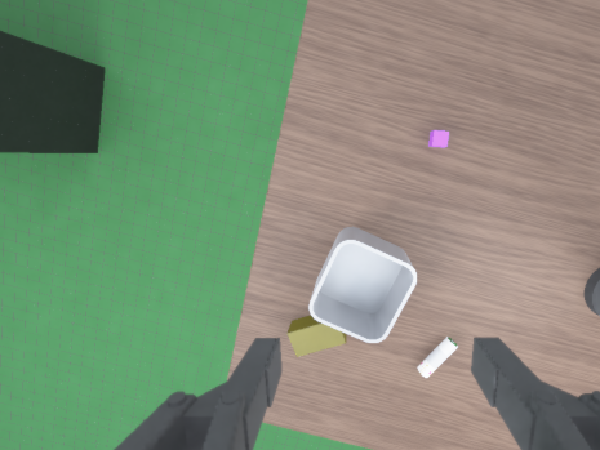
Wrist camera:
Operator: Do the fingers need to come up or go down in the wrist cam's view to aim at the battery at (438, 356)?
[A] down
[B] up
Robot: [A] down
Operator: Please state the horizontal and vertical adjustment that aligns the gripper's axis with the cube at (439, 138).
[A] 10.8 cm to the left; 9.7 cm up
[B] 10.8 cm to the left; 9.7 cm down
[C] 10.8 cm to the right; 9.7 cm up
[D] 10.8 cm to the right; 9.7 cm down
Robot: [C] 10.8 cm to the right; 9.7 cm up
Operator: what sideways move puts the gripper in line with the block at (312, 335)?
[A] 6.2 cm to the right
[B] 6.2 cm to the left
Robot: [B] 6.2 cm to the left
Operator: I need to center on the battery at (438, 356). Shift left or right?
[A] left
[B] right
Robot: [B] right
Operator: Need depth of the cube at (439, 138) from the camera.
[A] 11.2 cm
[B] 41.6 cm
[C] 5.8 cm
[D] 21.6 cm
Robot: [B] 41.6 cm
